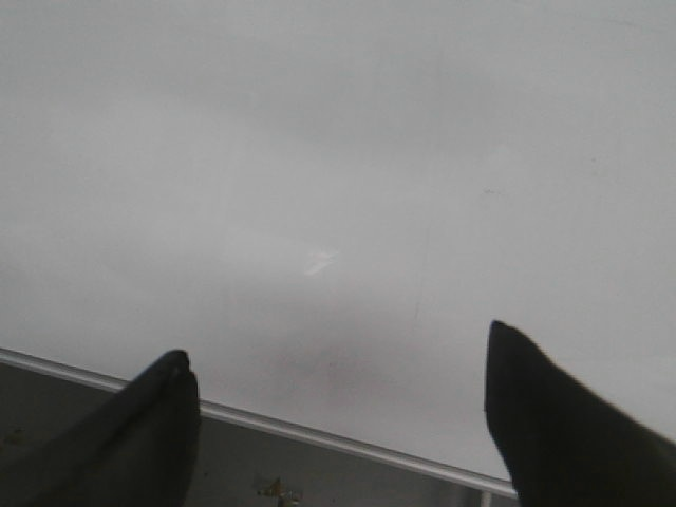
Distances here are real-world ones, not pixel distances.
Question: What's the straight distance from pixel 672,228 over to pixel 534,42?
Answer: ~13.1 centimetres

Question: Compute the depth of pixel 138,473 in camera coordinates.
Answer: ~8.5 centimetres

Question: If I drew a straight line from pixel 105,469 to pixel 338,58, how long would it be?
Answer: ~24.0 centimetres

Question: Could you estimate how far pixel 662,298 is from the camera?
Answer: ~31.3 centimetres

